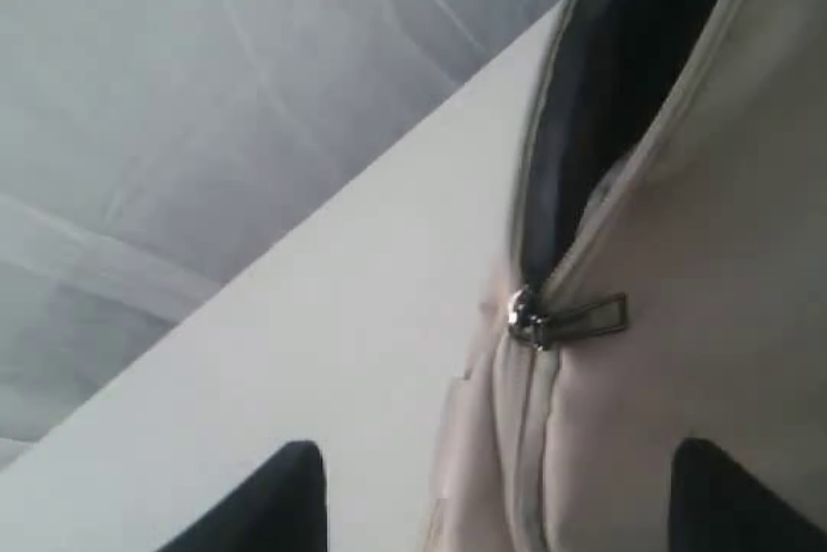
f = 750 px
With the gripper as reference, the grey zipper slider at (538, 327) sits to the right.
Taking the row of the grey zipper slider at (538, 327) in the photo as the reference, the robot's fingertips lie below it.
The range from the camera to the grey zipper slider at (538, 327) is 20.4 centimeters.
